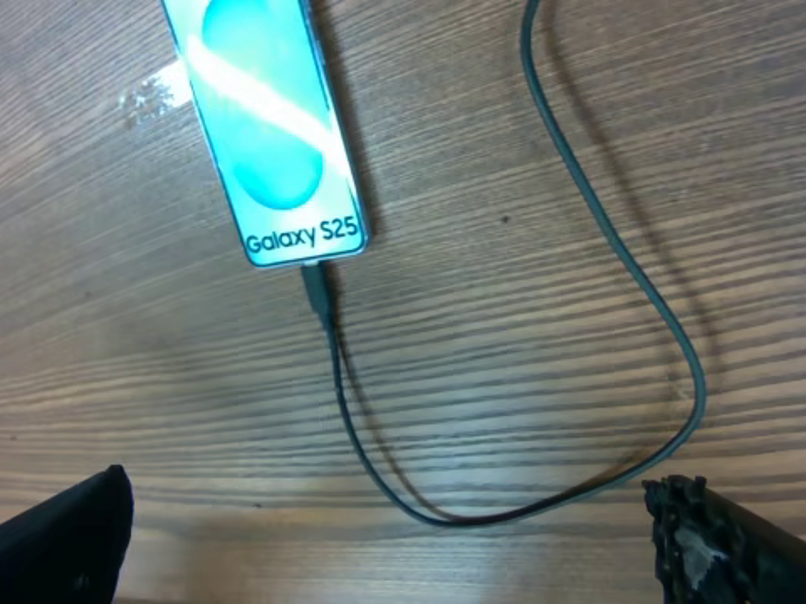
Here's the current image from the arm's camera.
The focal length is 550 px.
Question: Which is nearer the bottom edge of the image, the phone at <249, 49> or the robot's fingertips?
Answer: The robot's fingertips.

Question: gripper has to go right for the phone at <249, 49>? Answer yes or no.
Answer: No.

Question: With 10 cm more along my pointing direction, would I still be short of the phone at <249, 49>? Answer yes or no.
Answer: Yes.

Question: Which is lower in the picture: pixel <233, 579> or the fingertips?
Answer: Pixel <233, 579>.

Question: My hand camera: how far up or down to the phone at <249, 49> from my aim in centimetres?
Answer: Up: 7.3 cm.

